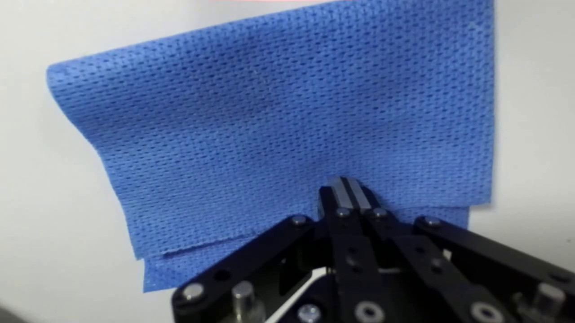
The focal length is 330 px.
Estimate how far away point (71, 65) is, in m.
0.140
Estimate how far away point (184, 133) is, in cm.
15.9
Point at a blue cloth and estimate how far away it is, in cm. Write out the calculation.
Pixel: (236, 110)
Edge pixels: (108, 174), (493, 92)
Size in pixels = sqrt((493 - 108)**2 + (174 - 92)**2) = 394 px
True size ~ 19.1 cm
Distance = focal length * true size / size in pixels = 330 * 19.1 / 394 = 16.0 cm
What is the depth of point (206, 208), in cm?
17.9
